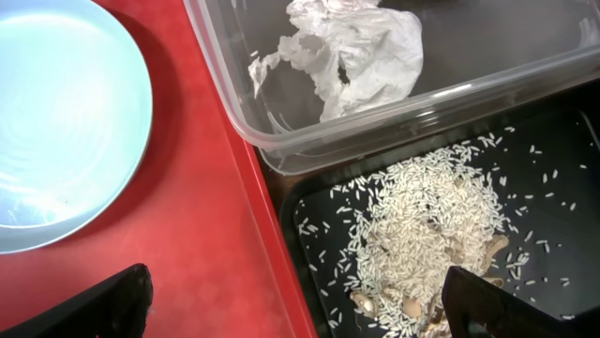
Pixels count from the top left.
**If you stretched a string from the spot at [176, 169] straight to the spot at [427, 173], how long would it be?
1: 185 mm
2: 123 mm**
1

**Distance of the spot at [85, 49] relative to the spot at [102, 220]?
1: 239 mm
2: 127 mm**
2

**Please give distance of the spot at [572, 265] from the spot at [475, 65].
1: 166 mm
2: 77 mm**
1

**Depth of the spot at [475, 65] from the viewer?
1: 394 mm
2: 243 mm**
2

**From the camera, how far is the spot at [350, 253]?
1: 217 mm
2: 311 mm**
1

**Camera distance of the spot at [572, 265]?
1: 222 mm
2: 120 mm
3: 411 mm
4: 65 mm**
1

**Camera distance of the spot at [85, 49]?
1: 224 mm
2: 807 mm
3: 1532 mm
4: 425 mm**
1

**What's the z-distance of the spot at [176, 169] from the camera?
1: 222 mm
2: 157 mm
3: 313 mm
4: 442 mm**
1

